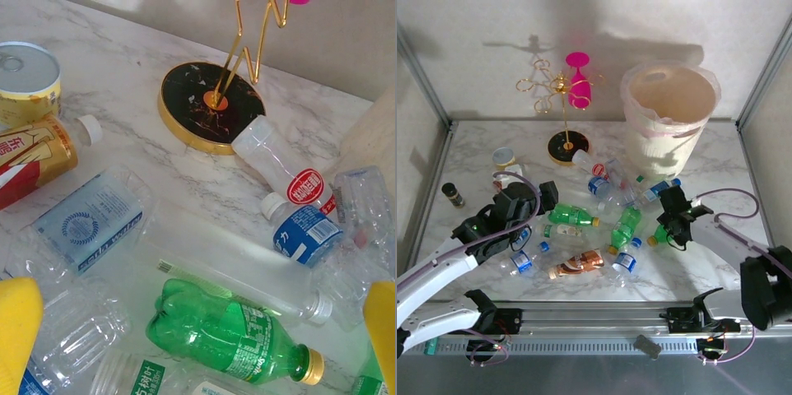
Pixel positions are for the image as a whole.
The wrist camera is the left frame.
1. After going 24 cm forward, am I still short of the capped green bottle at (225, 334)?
No
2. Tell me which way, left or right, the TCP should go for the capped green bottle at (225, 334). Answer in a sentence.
With the gripper as reference, the capped green bottle at (225, 334) sits to the right.
